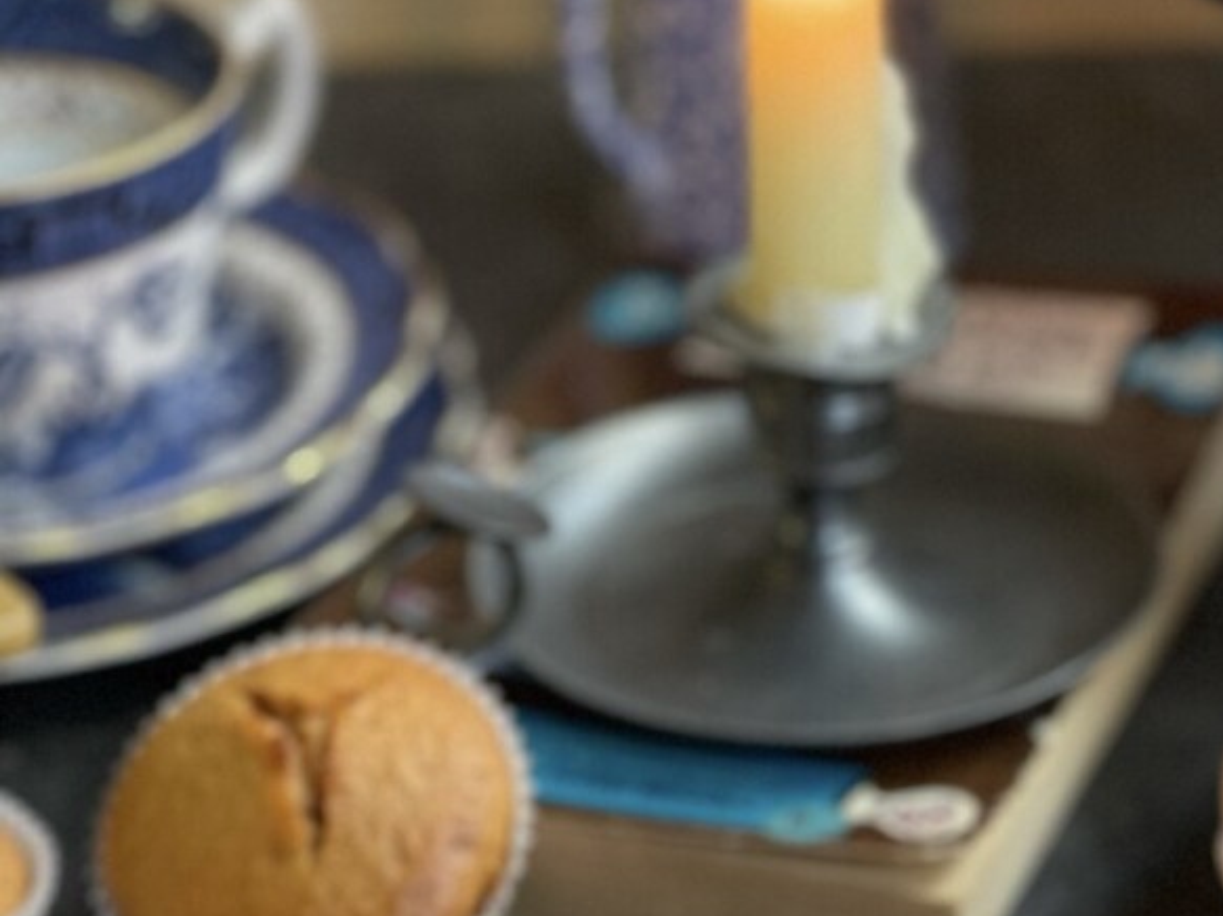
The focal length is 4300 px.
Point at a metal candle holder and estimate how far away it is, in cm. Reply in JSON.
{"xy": [826, 557], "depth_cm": 85.0}
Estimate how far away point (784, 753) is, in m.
0.82
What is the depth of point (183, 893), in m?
0.76
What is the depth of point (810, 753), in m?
0.82
